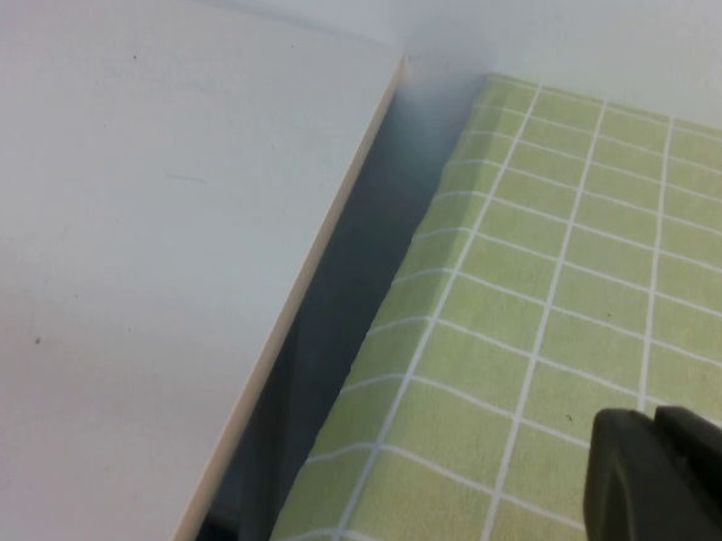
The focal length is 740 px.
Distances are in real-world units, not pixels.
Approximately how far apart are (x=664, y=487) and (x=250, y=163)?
0.379 m

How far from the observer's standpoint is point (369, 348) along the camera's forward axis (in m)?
0.342

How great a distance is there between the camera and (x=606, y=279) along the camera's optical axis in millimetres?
385

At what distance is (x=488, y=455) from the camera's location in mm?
290

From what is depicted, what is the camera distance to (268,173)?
17.13 inches

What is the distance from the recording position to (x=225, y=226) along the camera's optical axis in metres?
0.392

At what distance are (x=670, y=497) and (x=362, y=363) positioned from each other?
0.831 feet

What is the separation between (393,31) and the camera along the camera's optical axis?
1.811ft

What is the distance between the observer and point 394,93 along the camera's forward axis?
58.0cm

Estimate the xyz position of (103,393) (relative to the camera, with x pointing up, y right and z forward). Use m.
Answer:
(-0.049, -0.103, 0.300)

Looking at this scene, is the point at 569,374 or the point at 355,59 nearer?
the point at 569,374

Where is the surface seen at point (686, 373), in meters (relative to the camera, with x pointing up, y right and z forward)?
(-0.047, 0.147, 0.340)

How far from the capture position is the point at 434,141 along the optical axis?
0.597 metres

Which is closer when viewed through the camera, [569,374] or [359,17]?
[569,374]

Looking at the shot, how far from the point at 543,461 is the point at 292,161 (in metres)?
0.238

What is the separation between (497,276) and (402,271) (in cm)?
4.9
